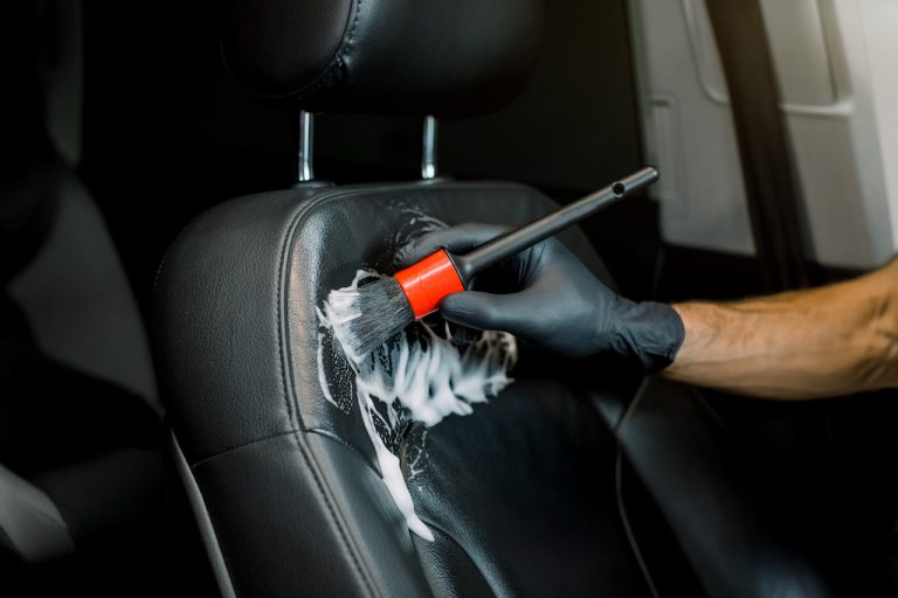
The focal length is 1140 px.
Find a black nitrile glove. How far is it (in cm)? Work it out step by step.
Location: (555, 301)
Edges: (406, 248), (677, 348)
Apparent size = sqrt((677 - 406)^2 + (348 - 248)^2) = 289 px
Real size ≈ 19.8 cm
Distance from the camera = focal length * real size / apparent size = 1140 * 19.8 / 289 = 78.1 cm
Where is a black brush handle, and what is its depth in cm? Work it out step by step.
Location: (548, 224)
Edges: (457, 269), (656, 171)
Apparent size = sqrt((656 - 457)^2 + (269 - 171)^2) = 222 px
Real size ≈ 13.8 cm
Distance from the camera = focal length * real size / apparent size = 1140 * 13.8 / 222 = 70.9 cm
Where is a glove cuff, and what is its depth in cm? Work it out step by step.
Location: (649, 334)
Edges: (620, 301), (672, 362)
Apparent size = sqrt((672 - 620)^2 + (362 - 301)^2) = 80 px
Real size ≈ 6.0 cm
Distance from the camera = focal length * real size / apparent size = 1140 * 6.0 / 80 = 85.5 cm
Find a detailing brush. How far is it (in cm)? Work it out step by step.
Location: (451, 272)
Edges: (334, 331), (657, 172)
Apparent size = sqrt((657 - 334)^2 + (331 - 172)^2) = 360 px
Real size ≈ 21.4 cm
Distance from the camera = focal length * real size / apparent size = 1140 * 21.4 / 360 = 67.8 cm
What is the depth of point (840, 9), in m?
1.136
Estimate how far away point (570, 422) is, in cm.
84.3
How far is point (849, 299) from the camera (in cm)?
95.1
